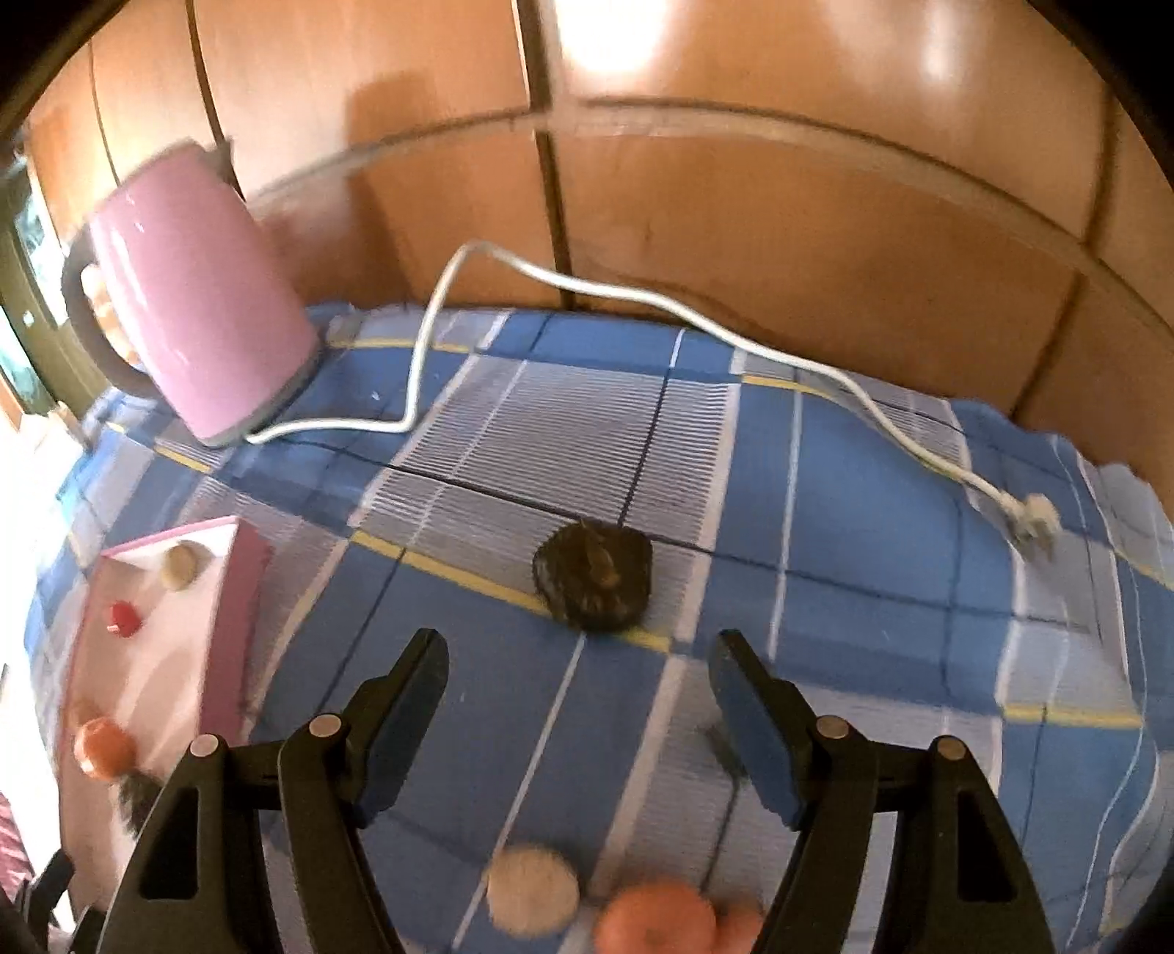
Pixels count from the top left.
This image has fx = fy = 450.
I'd like to know the width of the dark fruit @ (593, 582).
A: 7.9 centimetres
B: 4.8 centimetres
C: 2.9 centimetres
Answer:
B: 4.8 centimetres
Estimate depth: the dark fruit @ (593, 582).
A: 9.0 centimetres
B: 4.8 centimetres
C: 17.0 centimetres
Answer:
C: 17.0 centimetres
Tell me the distance between the dark fruit @ (593, 582) and the tray @ (246, 610).
A: 37.6 centimetres
B: 78.5 centimetres
C: 18.1 centimetres
Answer:
C: 18.1 centimetres
Distance of the tray @ (246, 610) from the lens?
A: 5.5 centimetres
B: 12.4 centimetres
C: 18.5 centimetres
D: 8.3 centimetres
Answer:
C: 18.5 centimetres
